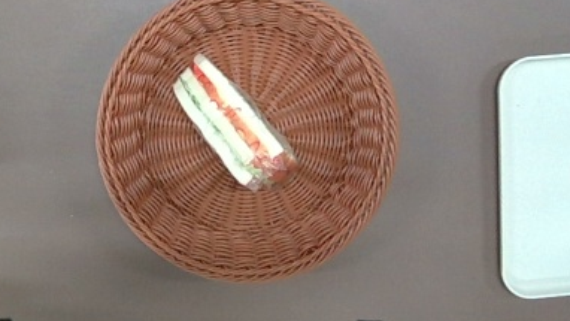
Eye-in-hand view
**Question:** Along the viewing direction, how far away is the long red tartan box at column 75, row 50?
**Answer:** I don't see the long red tartan box anywhere in the frame.

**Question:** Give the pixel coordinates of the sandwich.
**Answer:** column 232, row 121

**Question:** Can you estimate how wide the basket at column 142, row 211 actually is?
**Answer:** Approx. 11.6 inches.

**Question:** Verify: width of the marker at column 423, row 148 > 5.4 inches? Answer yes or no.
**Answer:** I don't see a marker.

